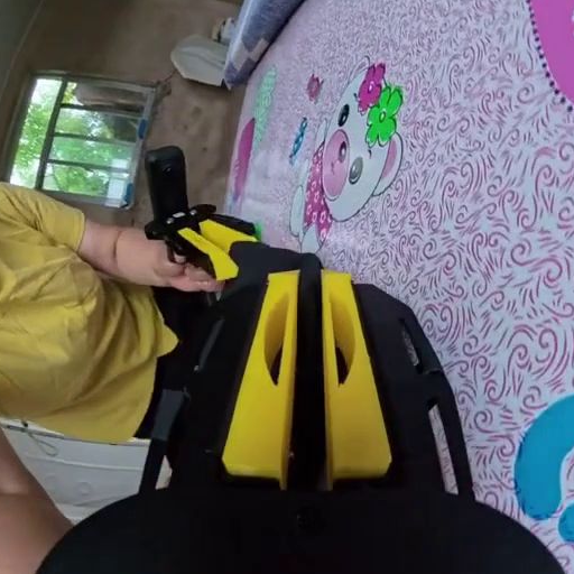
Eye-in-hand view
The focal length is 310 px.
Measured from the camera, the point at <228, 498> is 5.0 cm away.
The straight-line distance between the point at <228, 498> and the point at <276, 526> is 1.0 cm.
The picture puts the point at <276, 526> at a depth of 4.5 cm.
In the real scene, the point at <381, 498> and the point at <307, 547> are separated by 1.6 cm, point to point.
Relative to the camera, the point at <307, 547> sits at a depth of 4.2 cm.
